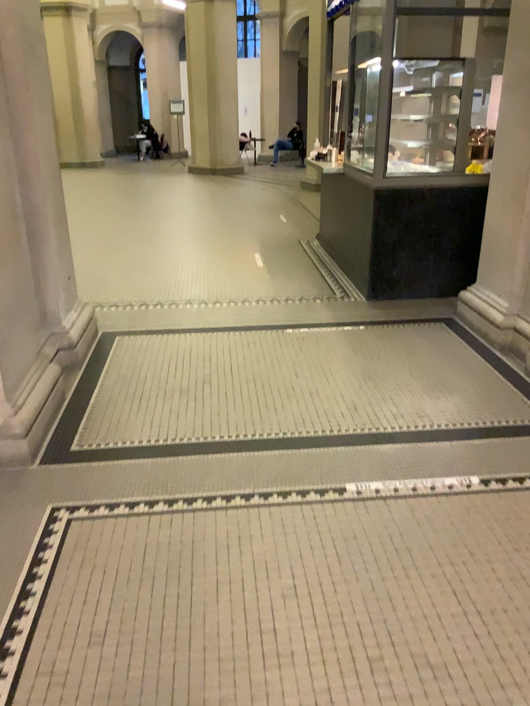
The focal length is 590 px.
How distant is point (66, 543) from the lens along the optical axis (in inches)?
87.2

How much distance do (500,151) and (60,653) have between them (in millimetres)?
3799

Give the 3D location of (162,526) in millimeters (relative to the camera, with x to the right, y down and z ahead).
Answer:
(-397, 714, 2311)

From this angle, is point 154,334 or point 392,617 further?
point 154,334

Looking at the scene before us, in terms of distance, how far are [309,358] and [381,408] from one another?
0.78 m

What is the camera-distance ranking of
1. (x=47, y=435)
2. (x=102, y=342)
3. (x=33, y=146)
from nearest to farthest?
(x=47, y=435) < (x=33, y=146) < (x=102, y=342)

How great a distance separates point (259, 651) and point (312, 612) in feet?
0.73

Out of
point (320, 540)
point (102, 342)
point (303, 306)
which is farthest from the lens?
point (303, 306)

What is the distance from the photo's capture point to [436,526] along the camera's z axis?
2293 mm

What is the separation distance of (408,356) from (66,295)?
90.5 inches

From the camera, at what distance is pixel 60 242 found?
3818 millimetres

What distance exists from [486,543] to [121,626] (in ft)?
4.38

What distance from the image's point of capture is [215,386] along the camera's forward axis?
3.49 meters

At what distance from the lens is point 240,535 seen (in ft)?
7.44

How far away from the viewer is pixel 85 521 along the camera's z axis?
2.34m

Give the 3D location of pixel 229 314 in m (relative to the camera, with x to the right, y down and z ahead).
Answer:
(-0.27, -0.24, 4.62)

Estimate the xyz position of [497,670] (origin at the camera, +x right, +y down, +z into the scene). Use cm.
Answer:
(67, 94, 170)

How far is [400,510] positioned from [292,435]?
2.37 feet

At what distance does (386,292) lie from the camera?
4.95m

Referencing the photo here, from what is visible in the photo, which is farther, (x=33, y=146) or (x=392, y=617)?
(x=33, y=146)

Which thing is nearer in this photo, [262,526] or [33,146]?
[262,526]

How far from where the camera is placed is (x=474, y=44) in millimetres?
4477

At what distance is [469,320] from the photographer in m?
4.45
